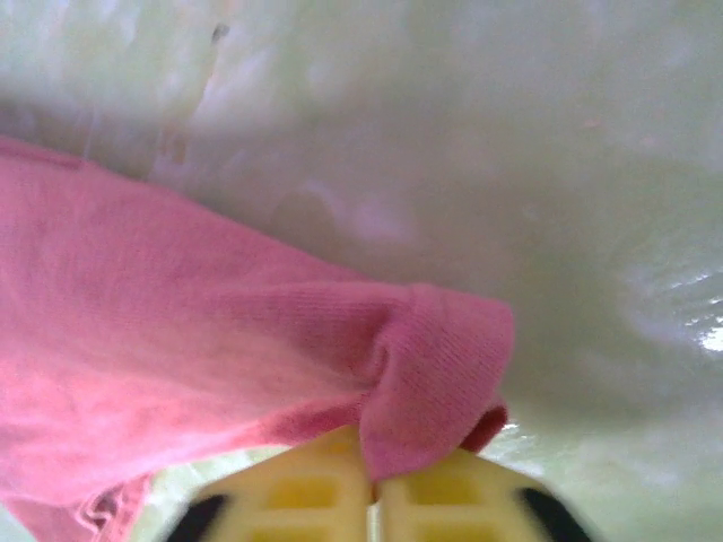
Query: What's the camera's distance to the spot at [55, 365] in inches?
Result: 5.1 inches
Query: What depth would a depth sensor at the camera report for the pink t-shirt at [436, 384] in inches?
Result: 3.1 inches
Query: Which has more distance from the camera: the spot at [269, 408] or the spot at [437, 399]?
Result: the spot at [269, 408]
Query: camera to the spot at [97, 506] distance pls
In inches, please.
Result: 6.3 inches
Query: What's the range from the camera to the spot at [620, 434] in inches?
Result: 3.6 inches
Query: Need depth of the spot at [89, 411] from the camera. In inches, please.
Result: 5.4 inches
